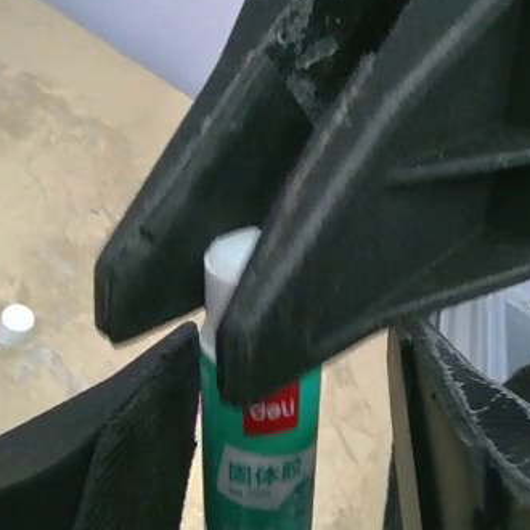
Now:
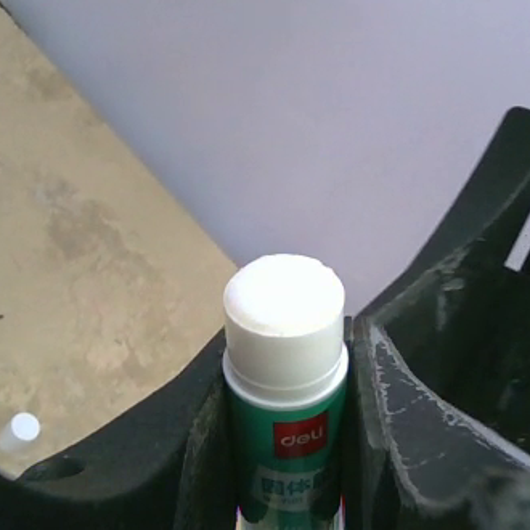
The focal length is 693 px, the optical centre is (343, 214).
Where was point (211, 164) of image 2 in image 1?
[144, 2]
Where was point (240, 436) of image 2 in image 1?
on the gripper
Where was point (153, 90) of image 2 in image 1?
out of view
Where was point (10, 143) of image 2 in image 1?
out of view
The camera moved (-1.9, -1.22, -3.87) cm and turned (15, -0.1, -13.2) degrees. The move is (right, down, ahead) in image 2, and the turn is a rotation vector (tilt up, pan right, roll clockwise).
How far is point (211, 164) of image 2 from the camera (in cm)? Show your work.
Match in image 1: (144, 2)
Lens distortion: small
Corrected for the turn = (144, 2) rotated by (-15, 0.1, 13.2) degrees = (186, 151)
Disparity in x = 186 - 211 = -25 px
Pixels from centre = 186 - 343 = -157 px
Depth = (focal length * move right - pixels from centre * move ahead) / disparity = (693 * (-1.9) - (-157) * (-3.87)) / (-25) = (-1316.7 - 607.59) / (-25) = -1924.29 / (-25) = 77.0 cm
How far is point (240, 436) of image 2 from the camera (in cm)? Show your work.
Match in image 1: it moves with the camera, so can't triangulate
Depth by eye ~ 10.8 cm
